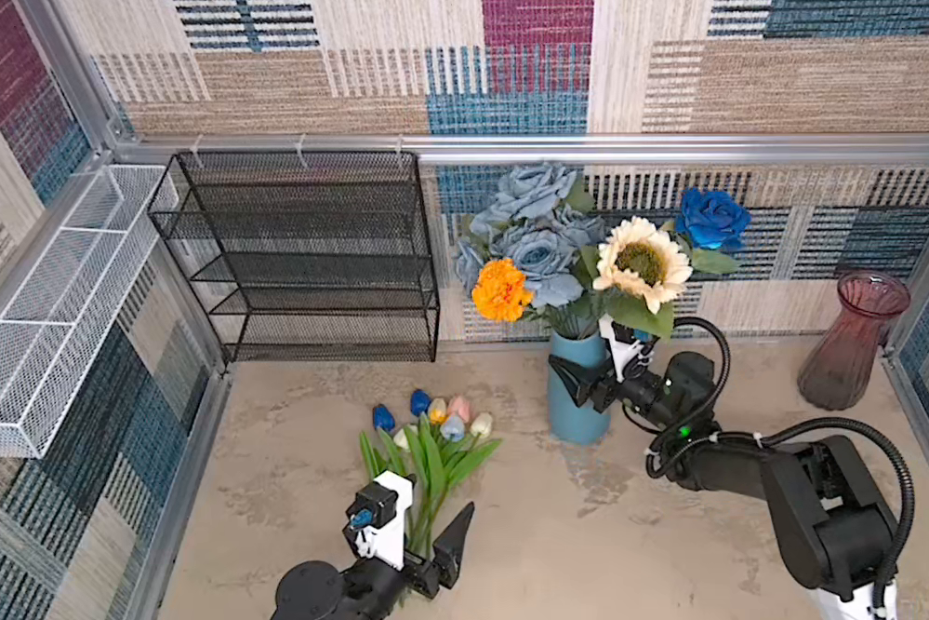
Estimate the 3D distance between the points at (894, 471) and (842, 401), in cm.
57.4
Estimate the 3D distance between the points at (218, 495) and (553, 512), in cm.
49.9
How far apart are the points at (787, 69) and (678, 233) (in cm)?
37.0
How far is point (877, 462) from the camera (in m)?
1.09
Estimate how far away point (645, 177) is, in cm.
104.6
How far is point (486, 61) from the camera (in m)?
0.90
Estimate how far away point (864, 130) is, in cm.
99.1
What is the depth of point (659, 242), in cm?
74.0
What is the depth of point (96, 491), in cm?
92.2
